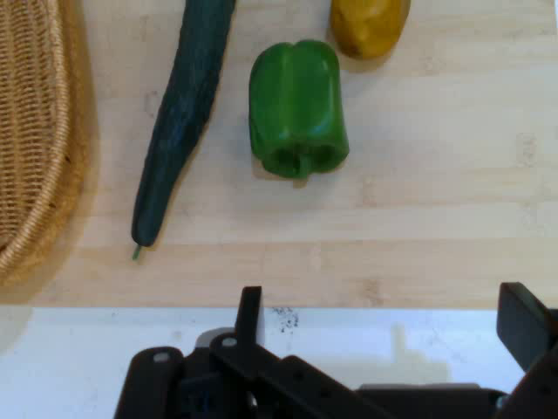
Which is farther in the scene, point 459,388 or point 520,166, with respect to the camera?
point 520,166

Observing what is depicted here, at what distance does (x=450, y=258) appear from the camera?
1.229 ft

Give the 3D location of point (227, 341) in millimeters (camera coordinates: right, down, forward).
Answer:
(-13, 33, 130)

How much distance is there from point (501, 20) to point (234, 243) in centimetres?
25.9

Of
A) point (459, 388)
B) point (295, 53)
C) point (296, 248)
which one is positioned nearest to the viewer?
point (459, 388)

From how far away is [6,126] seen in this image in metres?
0.433

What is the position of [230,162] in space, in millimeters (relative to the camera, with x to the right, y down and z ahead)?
(-39, -36, 416)

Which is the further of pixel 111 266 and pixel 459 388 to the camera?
pixel 111 266

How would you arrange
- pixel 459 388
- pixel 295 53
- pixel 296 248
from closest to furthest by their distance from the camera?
1. pixel 459 388
2. pixel 295 53
3. pixel 296 248

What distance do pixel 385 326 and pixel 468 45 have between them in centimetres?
21.5

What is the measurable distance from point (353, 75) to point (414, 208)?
0.368 feet

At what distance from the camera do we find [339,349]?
0.379 m

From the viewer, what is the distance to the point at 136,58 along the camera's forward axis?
44.5 cm

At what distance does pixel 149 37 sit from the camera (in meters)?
0.446

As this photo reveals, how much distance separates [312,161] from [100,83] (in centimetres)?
20.0

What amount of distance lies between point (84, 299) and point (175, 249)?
0.274 ft

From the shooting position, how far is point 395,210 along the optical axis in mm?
387

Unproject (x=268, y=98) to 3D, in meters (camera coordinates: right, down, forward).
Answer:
(-0.008, -0.073, 0.348)

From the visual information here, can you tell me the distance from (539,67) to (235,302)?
0.279m

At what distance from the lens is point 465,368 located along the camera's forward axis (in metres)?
0.362

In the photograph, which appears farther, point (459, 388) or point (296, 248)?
point (296, 248)

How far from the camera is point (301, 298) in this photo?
15.32 inches

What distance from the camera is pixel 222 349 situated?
0.414 feet
